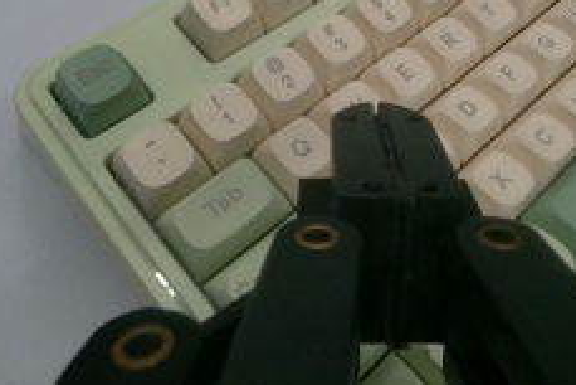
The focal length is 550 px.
### If I'm looking through this camera, how far away is the key at (159, 167) in centimetres? Roughly is fine. Leave out the unit.
13

### Where along the depth axis is the keyboard, counting from the camera in centimetres? Roughly is fine. Leave out the unit.
17

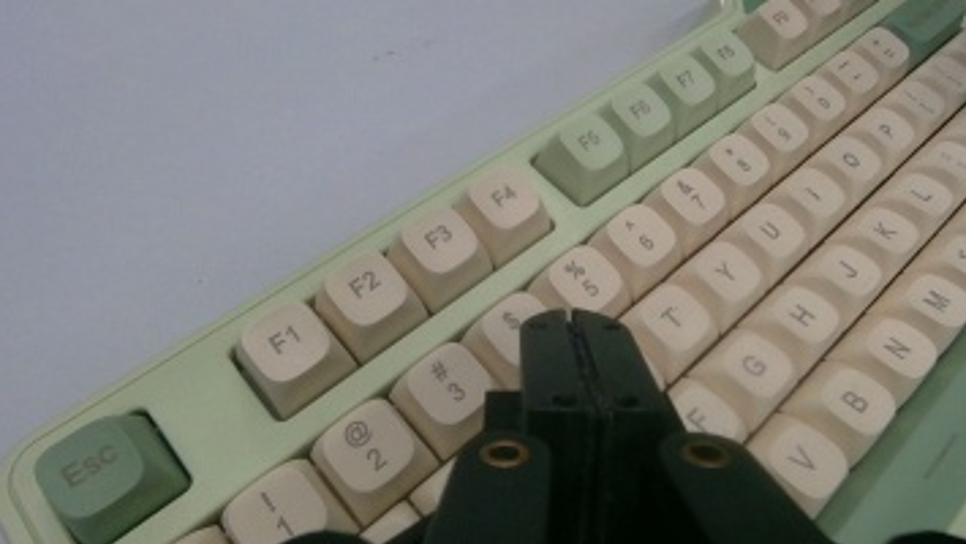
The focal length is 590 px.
### If I'm looking through this camera, how far away is the keyboard in centimetres? Roughly is fine. Leave out the unit.
15

### Where along the depth axis is the key at (292, 354), counting from the camera in centimetres? Roughly is fine. Leave out the unit.
11

